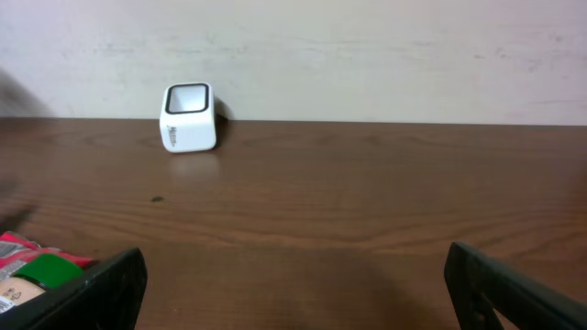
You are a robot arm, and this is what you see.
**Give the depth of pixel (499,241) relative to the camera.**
32 centimetres

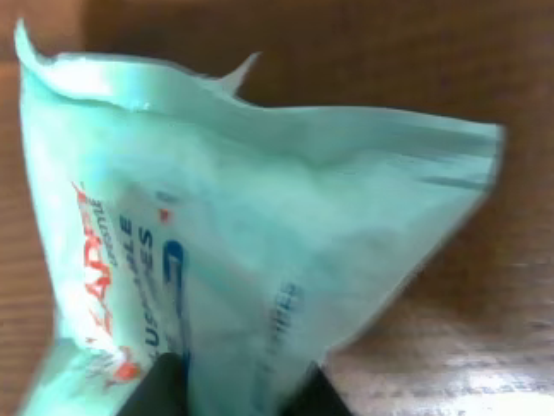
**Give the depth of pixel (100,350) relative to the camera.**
12 centimetres

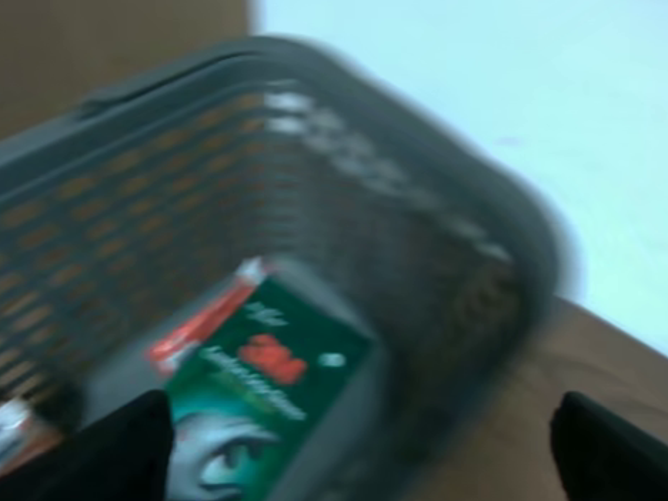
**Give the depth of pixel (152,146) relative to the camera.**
34 centimetres

